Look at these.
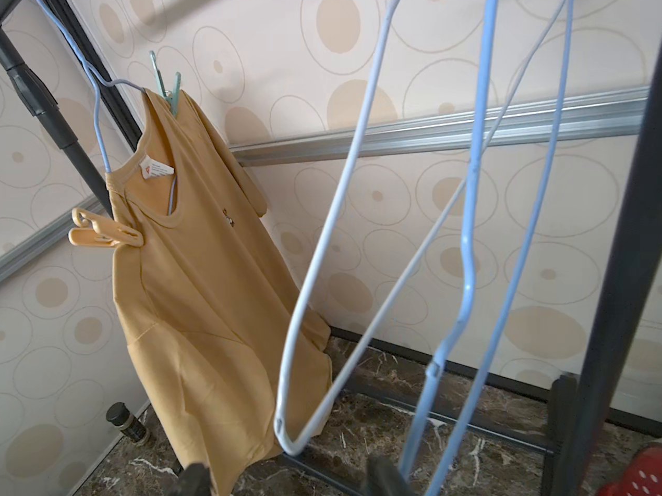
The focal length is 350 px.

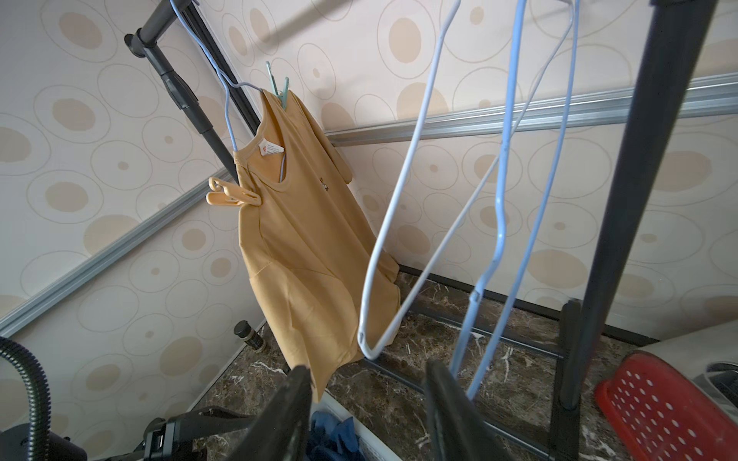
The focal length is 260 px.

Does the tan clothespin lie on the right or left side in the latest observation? left
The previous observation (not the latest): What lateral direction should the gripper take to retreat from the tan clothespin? right
